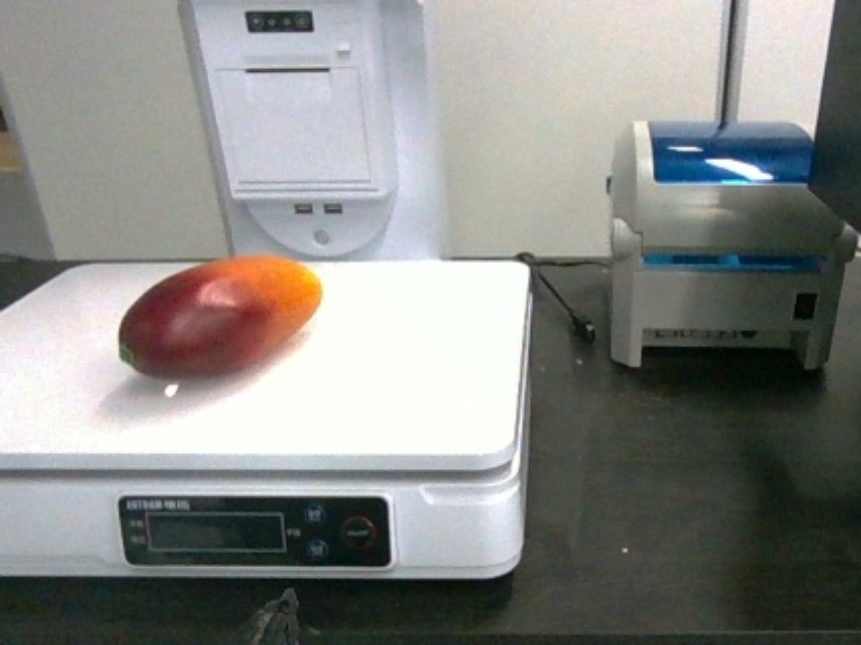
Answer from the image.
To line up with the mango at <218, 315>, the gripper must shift left.
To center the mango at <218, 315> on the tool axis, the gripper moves 18.3cm to the left and 8.6cm down.
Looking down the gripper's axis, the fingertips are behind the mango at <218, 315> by 31.5cm.
